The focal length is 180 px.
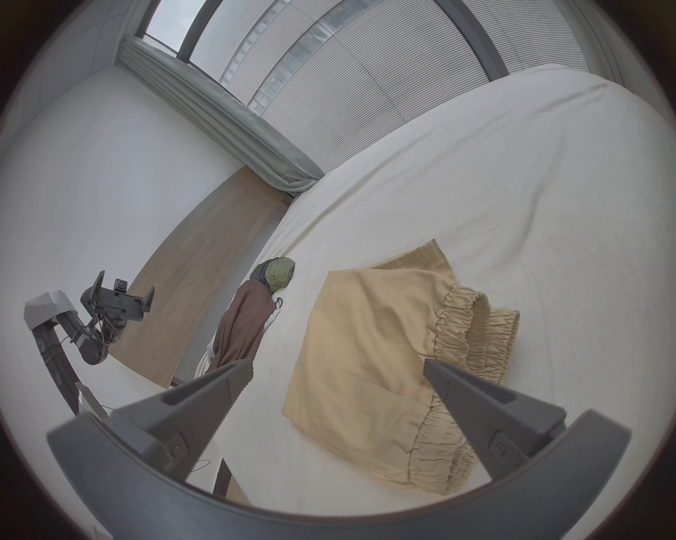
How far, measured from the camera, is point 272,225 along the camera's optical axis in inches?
47.45

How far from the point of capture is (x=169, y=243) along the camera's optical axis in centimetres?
74.0

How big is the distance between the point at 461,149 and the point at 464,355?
431mm

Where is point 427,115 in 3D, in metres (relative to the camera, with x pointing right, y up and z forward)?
(0.431, 0.743, 0.645)

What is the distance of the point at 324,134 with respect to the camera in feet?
3.457

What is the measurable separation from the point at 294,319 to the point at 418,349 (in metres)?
0.290

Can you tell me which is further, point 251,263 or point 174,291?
point 251,263

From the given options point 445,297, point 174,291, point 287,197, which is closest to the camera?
point 445,297

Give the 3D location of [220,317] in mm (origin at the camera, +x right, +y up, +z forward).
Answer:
(-607, -241, 837)

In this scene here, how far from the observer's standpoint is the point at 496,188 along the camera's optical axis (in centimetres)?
20.0

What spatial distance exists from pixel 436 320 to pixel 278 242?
831mm

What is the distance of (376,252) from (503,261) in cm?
19.7

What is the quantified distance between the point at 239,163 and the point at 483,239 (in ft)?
5.089

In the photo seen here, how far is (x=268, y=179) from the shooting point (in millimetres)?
1182

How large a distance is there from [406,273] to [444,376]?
0.138m

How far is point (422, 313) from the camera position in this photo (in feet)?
0.501

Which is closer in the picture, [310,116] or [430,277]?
[430,277]

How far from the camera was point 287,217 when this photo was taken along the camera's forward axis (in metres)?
1.093

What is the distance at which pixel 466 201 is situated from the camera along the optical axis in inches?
9.08

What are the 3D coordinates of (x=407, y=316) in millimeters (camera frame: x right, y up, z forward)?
(65, -43, 161)

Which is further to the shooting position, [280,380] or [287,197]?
[287,197]

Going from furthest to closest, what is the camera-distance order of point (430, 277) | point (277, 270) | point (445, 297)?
point (277, 270) → point (430, 277) → point (445, 297)

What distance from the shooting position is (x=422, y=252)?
0.219m
